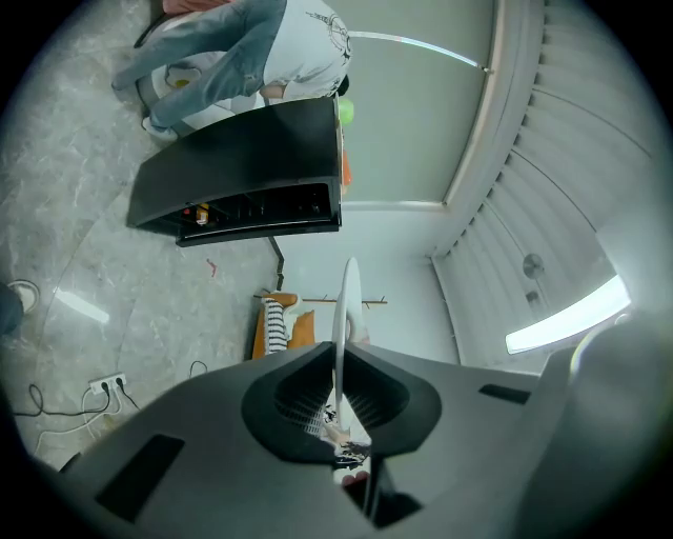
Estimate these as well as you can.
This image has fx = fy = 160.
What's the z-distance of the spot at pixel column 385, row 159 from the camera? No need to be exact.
5 ft
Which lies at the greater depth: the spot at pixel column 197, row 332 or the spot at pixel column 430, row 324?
the spot at pixel column 430, row 324
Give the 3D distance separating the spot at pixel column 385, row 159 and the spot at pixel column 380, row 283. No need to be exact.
5 ft
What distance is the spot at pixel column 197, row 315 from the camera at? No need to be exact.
3 ft
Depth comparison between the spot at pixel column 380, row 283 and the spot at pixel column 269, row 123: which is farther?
the spot at pixel column 380, row 283
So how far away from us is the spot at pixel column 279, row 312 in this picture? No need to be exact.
5 ft
